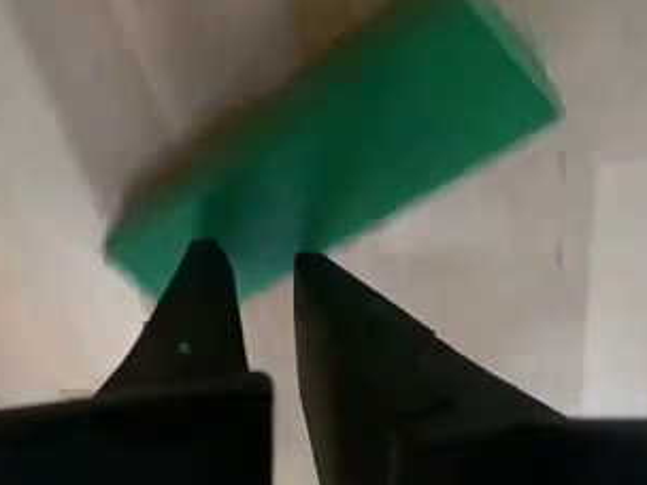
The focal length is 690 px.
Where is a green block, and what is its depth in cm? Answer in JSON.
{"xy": [426, 94], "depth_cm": 10.0}
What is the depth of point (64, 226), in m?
0.141
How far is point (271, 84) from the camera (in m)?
0.114
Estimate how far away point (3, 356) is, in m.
0.170
